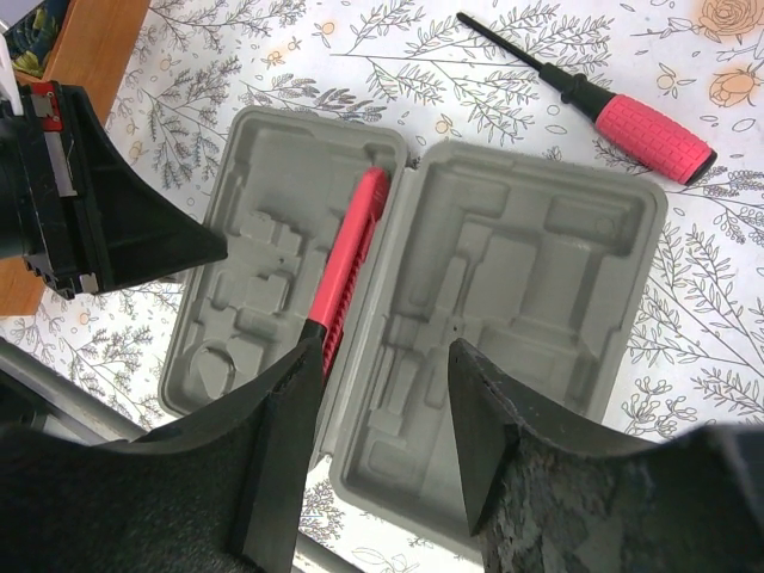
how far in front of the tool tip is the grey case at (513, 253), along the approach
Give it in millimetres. 90 millimetres
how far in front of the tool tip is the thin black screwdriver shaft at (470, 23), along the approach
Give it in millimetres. 211 millimetres
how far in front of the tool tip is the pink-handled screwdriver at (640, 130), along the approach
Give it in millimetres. 120 millimetres
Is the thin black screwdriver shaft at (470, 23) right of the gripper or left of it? Right
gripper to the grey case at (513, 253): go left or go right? Right
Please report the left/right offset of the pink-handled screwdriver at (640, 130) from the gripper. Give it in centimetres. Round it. Right 12 centimetres
